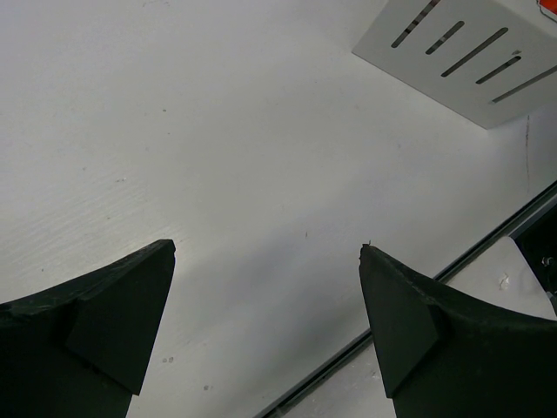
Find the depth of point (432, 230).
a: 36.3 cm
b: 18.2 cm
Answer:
a
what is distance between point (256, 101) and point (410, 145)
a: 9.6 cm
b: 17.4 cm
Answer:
b
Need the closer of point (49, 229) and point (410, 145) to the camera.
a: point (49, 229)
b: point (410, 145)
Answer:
a
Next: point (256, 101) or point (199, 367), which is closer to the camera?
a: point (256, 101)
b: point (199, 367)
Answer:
b
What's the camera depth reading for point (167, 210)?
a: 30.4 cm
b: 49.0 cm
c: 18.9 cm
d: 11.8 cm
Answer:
a
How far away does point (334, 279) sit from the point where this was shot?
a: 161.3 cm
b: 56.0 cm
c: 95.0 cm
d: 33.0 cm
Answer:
d
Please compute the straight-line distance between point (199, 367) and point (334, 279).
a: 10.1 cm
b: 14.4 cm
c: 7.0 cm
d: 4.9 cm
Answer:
b
